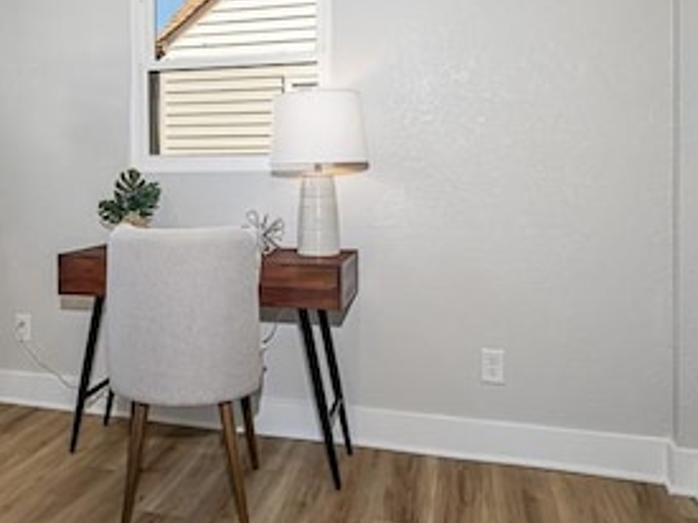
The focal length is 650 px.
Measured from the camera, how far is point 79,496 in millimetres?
2268

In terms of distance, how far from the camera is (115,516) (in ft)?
7.05

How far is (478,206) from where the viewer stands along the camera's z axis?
2760 mm

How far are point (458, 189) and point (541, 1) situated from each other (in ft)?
2.60

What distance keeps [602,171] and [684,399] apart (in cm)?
87

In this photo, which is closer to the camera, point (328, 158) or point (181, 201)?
point (328, 158)

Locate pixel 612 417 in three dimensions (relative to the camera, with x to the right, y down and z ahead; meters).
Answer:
(0.95, 0.57, 2.80)

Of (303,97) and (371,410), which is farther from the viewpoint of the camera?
(371,410)

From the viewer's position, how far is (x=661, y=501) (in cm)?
262

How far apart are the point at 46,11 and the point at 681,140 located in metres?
2.76

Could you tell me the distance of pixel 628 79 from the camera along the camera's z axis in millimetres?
2653

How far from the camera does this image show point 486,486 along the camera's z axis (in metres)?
2.64

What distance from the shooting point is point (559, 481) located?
2.73 metres

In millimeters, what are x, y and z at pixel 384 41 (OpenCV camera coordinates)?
(125, -931, 2723)

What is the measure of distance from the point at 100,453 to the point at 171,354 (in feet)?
3.22

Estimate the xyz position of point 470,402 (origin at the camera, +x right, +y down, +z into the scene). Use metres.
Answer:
(0.45, 0.55, 2.86)

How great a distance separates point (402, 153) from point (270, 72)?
69 centimetres

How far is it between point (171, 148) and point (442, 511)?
1.87 metres

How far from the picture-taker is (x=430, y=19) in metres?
2.70

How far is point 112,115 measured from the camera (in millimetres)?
2884
